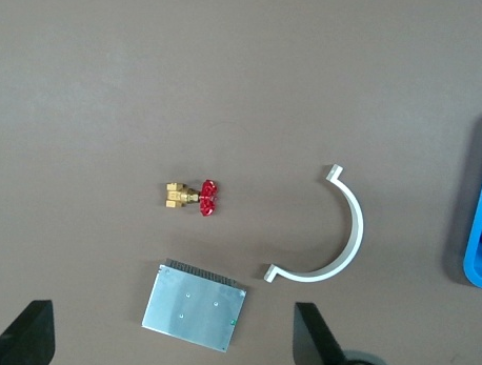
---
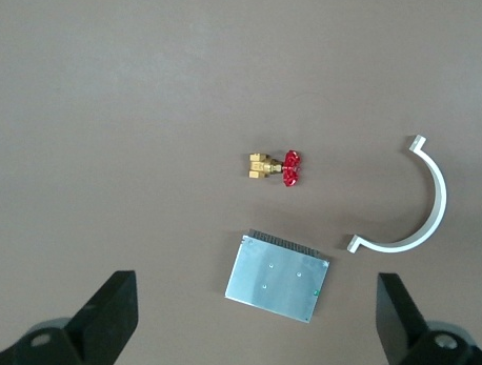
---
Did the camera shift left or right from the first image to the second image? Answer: left
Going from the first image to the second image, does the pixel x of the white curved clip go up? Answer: yes
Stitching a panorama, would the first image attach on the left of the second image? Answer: no
